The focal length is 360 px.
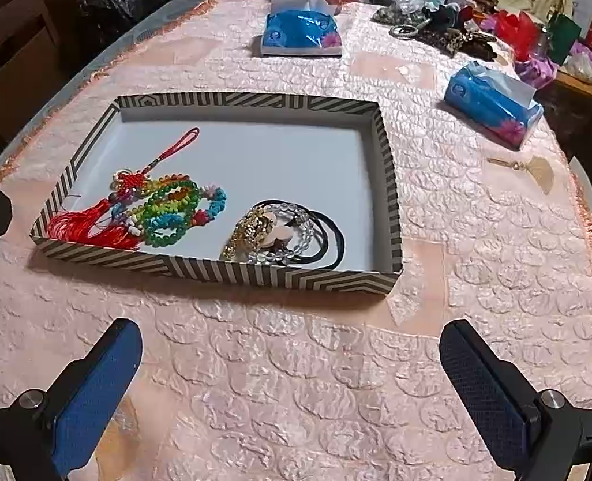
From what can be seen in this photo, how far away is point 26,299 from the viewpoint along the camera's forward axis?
0.865 feet

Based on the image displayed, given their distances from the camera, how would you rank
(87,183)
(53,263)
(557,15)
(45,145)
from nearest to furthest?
(53,263) < (87,183) < (45,145) < (557,15)

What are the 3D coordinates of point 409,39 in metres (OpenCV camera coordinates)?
(0.231, -0.397, 0.603)

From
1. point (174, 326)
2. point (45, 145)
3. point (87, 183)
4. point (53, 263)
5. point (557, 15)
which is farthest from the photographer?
point (557, 15)

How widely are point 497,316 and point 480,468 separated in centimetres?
13.3

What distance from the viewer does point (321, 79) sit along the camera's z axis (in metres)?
0.48

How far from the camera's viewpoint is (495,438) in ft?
0.23

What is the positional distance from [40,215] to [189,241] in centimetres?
15.5

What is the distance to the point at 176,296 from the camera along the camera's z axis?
279mm

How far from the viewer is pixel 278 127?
403 mm

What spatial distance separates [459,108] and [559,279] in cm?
27.8

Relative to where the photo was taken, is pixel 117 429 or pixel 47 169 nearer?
pixel 117 429

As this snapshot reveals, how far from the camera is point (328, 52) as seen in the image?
51.8 cm

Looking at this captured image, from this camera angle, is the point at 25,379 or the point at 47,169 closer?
the point at 25,379

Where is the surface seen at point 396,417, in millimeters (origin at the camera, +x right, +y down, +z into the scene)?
(72, 128, 227)

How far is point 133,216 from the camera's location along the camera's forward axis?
315 mm

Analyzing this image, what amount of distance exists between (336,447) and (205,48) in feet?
2.00

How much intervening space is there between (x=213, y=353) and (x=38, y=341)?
0.16 meters

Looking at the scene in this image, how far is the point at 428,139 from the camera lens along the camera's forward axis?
40.8 cm

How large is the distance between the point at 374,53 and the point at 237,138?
0.33 meters

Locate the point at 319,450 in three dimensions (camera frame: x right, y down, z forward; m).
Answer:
(0.017, 0.145, 0.215)

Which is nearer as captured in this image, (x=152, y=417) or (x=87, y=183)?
(x=152, y=417)

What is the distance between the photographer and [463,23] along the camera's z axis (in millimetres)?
562
